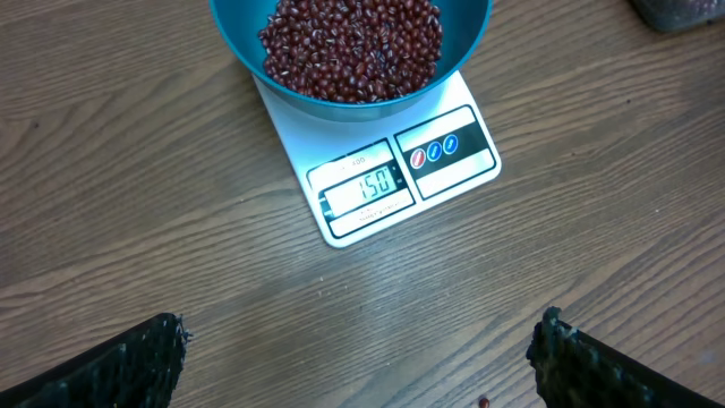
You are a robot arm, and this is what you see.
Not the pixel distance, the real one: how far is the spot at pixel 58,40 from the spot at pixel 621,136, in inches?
approx. 19.2 inches
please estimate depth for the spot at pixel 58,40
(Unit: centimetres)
approx. 30.4 centimetres
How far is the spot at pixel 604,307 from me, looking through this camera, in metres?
approx. 0.292 metres
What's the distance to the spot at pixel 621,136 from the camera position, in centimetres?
approx. 32.0 centimetres
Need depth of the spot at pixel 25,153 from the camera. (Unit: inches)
approx. 11.2 inches
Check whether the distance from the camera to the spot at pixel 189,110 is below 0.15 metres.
no
